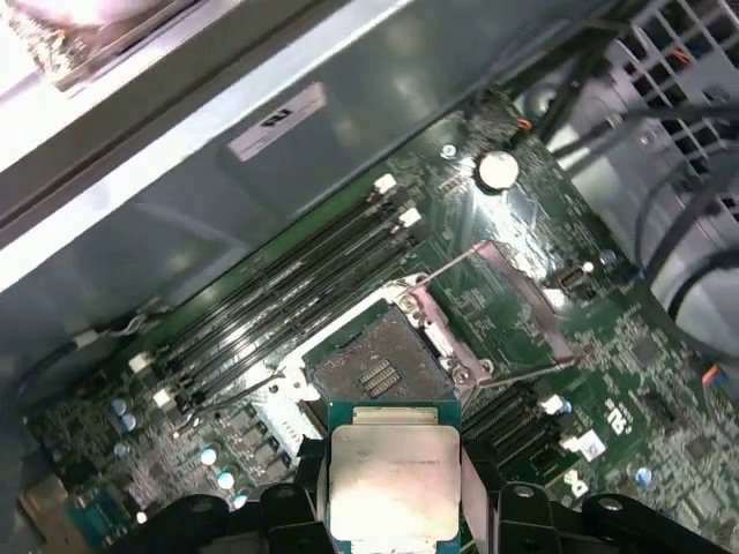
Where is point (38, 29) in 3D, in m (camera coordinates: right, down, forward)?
(-0.183, -0.142, 0.252)

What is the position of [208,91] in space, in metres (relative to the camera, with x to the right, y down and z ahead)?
(-0.031, -0.038, 0.090)

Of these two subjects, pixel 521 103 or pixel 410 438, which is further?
pixel 521 103

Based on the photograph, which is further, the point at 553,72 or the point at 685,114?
the point at 553,72

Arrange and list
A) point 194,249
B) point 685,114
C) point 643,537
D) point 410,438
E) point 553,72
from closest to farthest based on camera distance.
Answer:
point 643,537, point 410,438, point 194,249, point 685,114, point 553,72

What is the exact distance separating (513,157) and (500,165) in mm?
12

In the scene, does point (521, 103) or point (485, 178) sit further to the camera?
point (521, 103)

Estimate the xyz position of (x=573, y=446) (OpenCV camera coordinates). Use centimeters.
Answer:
(9.9, 7.8, 21.8)

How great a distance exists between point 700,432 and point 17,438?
0.331 metres

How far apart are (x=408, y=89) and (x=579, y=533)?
0.506 feet

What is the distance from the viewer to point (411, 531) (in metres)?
0.151

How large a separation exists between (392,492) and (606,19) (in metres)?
0.251

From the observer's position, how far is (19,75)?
26.0 centimetres

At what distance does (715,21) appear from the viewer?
0.631 feet

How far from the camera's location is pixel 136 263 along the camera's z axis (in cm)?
15.8

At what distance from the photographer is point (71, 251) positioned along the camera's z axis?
9.5 centimetres

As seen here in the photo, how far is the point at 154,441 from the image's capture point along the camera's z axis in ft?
0.777

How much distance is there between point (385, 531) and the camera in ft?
0.495

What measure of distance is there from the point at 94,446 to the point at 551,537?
0.234 m

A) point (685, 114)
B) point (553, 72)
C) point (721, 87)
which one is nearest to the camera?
point (721, 87)

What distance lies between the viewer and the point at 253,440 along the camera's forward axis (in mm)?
230

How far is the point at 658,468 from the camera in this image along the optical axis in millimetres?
240

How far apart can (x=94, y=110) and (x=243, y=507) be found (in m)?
0.093
